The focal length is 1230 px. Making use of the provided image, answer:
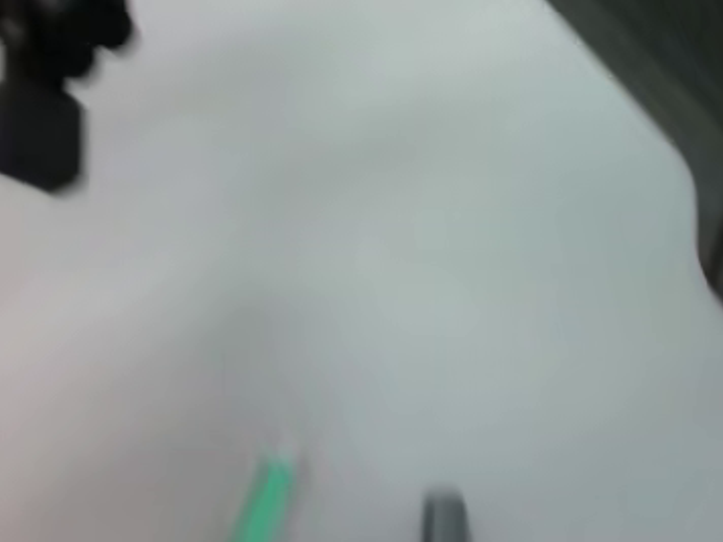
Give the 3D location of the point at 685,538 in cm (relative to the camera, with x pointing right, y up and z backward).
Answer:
(9.1, -7.5, -34.8)

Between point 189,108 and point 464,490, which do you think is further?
point 189,108

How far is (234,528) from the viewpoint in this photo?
0.372 m

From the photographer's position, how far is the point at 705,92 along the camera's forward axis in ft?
4.566

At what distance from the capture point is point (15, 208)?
0.468m

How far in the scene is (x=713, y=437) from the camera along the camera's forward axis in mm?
365

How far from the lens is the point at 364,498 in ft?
1.218

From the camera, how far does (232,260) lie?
43.6cm

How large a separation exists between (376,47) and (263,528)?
0.216m

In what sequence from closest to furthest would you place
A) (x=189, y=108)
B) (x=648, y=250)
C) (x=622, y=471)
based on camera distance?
(x=622, y=471) → (x=648, y=250) → (x=189, y=108)

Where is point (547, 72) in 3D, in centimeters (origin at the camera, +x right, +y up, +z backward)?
(7.1, 7.7, -47.2)

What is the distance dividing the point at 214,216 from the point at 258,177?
0.075 feet

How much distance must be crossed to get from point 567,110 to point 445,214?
2.59 inches

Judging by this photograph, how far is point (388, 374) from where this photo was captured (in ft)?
1.303

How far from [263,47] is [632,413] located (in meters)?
0.223

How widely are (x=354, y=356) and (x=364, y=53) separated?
0.479ft

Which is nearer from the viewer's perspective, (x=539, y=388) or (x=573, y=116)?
(x=539, y=388)

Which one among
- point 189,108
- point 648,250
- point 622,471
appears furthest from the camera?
point 189,108

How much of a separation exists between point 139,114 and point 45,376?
122 millimetres

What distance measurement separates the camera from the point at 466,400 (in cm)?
38.6

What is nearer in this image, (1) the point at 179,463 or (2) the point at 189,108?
(1) the point at 179,463

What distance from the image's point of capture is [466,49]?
0.486 m

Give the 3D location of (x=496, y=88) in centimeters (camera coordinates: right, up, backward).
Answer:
(5.2, 7.0, -47.0)
